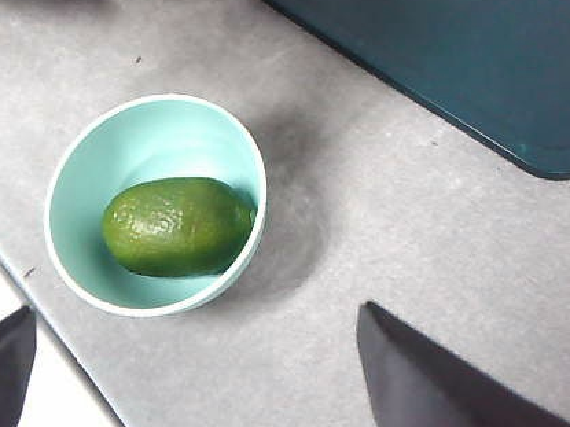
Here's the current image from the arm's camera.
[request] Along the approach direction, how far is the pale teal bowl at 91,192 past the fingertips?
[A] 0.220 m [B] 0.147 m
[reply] A
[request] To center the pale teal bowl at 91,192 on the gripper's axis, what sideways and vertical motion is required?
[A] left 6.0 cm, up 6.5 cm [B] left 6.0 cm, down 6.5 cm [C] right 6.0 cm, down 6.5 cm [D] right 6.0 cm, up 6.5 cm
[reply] B
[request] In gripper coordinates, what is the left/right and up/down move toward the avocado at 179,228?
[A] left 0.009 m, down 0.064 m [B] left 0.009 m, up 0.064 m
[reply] A
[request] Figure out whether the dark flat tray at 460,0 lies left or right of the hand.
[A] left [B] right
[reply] B
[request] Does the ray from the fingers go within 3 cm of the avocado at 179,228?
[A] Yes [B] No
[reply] B
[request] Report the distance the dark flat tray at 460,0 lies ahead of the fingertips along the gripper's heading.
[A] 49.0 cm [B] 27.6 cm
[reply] B
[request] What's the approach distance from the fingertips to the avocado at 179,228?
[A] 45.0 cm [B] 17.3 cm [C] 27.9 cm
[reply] B
